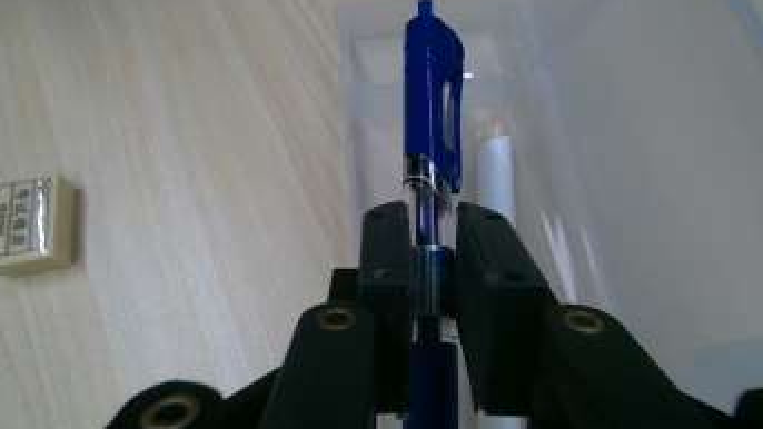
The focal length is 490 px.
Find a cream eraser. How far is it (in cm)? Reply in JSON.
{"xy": [34, 201], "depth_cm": 16.7}
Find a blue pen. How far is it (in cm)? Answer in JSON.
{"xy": [432, 43], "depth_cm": 10.7}
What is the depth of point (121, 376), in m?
0.157
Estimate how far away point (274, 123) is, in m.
0.195
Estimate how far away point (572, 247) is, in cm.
17.3
